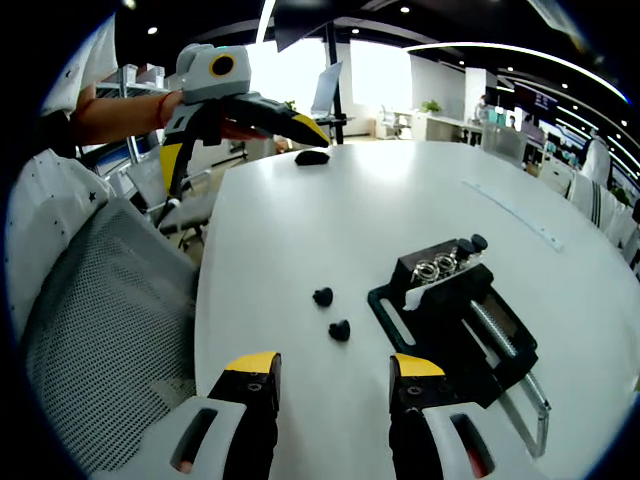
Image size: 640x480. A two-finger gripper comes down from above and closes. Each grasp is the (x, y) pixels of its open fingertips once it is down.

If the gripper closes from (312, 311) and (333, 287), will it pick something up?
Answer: Yes

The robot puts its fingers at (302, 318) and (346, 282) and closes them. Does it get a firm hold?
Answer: Yes

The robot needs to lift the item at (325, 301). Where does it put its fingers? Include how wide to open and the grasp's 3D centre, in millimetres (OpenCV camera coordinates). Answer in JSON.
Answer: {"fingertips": [[297, 305], [349, 293]], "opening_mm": 52, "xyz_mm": [-6, 41, 203]}

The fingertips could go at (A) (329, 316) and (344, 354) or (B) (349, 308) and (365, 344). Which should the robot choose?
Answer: A

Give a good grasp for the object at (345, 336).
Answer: [[323, 357], [355, 308]]

